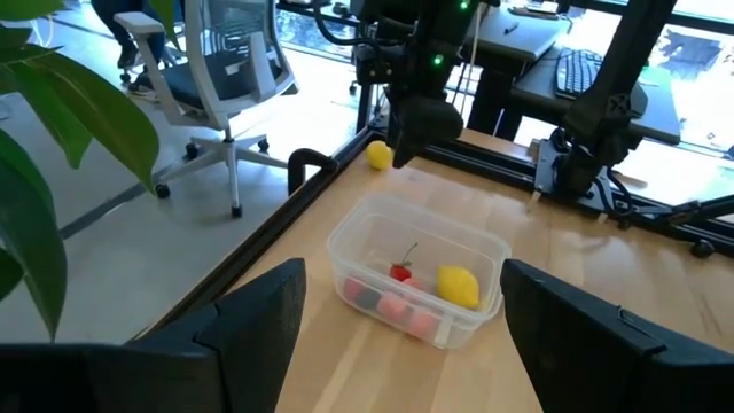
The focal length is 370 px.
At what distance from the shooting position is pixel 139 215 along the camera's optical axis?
1.64m

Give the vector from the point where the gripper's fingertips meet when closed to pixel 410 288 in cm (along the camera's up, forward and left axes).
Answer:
(-5.3, 23.2, -2.6)

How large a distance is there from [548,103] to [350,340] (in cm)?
70.6

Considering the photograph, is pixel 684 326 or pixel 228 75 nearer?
pixel 684 326

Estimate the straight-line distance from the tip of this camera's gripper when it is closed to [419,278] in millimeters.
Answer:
356

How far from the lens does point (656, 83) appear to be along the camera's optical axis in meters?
1.00

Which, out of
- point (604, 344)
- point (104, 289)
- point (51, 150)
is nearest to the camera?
point (604, 344)

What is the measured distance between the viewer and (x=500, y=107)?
35.19 inches

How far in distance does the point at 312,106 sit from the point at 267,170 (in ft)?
2.73

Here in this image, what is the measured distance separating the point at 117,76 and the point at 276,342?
3264 millimetres

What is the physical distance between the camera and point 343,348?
0.37 meters

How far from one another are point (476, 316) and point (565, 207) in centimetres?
38.7

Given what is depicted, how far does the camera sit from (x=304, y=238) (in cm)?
48.4

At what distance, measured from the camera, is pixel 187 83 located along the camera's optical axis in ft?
4.68

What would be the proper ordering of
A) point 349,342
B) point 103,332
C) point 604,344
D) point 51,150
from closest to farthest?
point 604,344, point 349,342, point 103,332, point 51,150

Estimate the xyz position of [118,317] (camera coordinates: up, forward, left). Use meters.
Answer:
(-0.363, 1.249, 0.855)

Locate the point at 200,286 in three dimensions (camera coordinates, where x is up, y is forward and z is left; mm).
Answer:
(-78, 382, 176)

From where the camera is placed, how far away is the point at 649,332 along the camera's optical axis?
0.06 metres

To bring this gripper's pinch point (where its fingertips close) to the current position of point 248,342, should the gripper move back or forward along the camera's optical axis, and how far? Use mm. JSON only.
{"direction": "back", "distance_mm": 44}

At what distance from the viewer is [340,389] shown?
338 mm

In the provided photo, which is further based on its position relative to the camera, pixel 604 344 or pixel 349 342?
pixel 349 342

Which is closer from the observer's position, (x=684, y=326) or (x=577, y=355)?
(x=577, y=355)

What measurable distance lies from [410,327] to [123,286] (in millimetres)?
1361

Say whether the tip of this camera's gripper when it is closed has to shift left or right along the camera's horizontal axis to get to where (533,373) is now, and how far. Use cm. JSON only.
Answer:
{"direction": "right", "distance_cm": 2.9}

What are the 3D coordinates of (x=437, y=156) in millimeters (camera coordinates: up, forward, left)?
(97, 674, -121)

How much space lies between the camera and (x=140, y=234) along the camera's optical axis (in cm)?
155.3

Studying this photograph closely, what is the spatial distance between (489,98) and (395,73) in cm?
56.0
